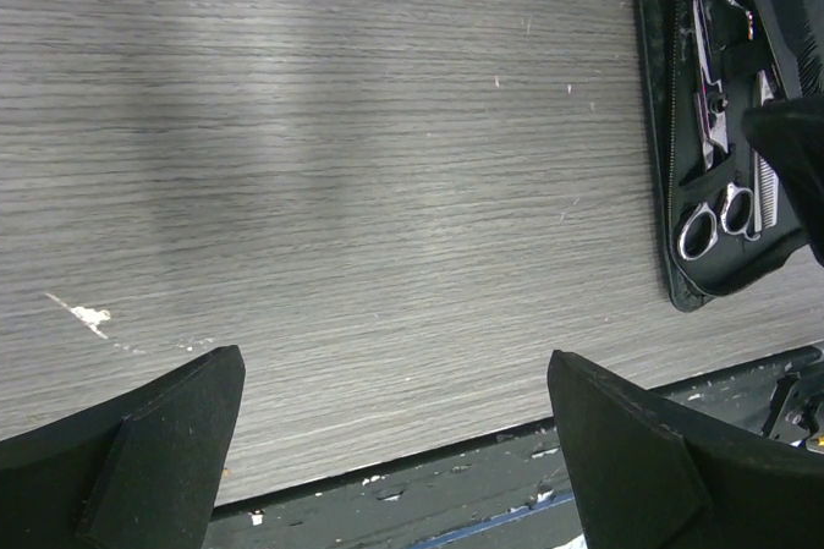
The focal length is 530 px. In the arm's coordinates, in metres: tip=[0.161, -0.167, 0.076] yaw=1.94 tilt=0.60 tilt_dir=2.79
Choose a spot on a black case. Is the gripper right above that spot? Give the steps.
Black case: at (707, 278)
Where the gripper would land: (323, 277)
Offset right in the image: about 0.212 m
Offset up in the image: about -0.033 m
Image right, in the arm's axes = (cos(yaw), sin(yaw)) = (cos(1.94), sin(1.94)) = (-0.361, 0.933)
Image up, in the arm's axes = (-sin(yaw), cos(yaw)) = (-0.933, -0.361)
Move = offset right * image right + offset up * image up = 0.212 * (-0.361, 0.933) + (-0.033) * (-0.933, -0.361) = (-0.046, 0.210) m
Goal = tip + move = (0.161, -0.167) + (-0.046, 0.210) = (0.115, 0.043) m
Distance to move = sqrt((-0.046)^2 + 0.210^2) = 0.215 m
Lined up (within 0.02 m)? 0.215 >= 0.02, so no
